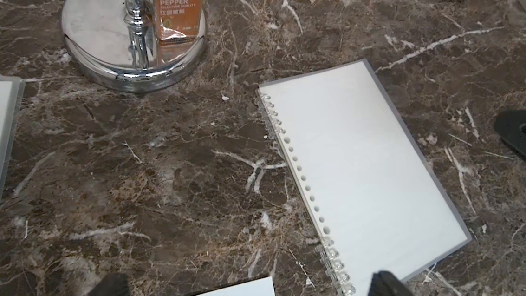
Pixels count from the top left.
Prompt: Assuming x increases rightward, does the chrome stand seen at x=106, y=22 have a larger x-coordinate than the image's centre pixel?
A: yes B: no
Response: B: no

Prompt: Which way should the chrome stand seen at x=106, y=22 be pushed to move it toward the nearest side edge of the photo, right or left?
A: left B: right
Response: A: left

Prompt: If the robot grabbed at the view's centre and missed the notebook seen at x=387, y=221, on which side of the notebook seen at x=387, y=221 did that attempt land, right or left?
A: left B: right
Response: A: left

